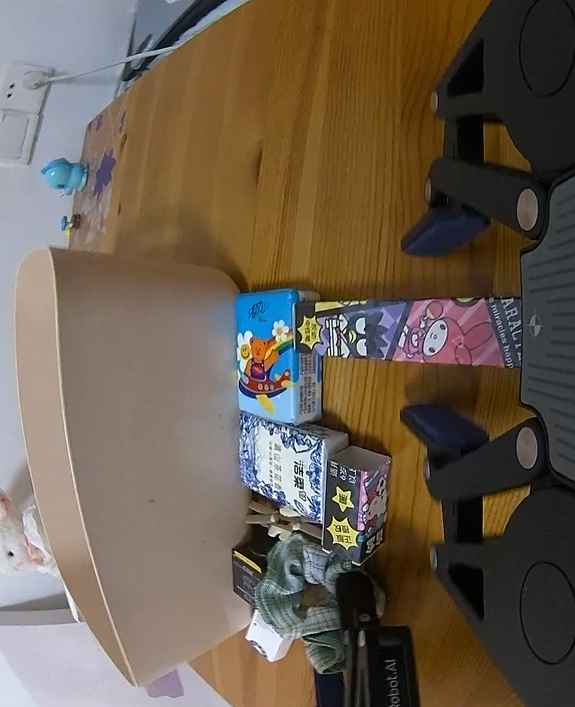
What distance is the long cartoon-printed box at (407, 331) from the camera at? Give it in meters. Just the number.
0.145

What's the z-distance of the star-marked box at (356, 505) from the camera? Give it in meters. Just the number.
0.170

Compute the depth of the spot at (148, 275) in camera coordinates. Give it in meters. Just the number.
0.194

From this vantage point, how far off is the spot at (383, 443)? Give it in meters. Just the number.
0.186

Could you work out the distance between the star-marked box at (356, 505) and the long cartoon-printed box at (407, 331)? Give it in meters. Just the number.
0.081

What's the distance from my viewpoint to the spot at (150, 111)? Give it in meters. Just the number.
0.348

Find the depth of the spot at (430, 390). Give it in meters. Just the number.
0.166

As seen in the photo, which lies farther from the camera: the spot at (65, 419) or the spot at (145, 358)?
spot at (145, 358)

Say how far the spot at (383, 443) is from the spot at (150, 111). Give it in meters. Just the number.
0.384

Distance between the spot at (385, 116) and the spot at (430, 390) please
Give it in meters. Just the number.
0.131

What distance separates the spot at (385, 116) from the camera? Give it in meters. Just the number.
0.166

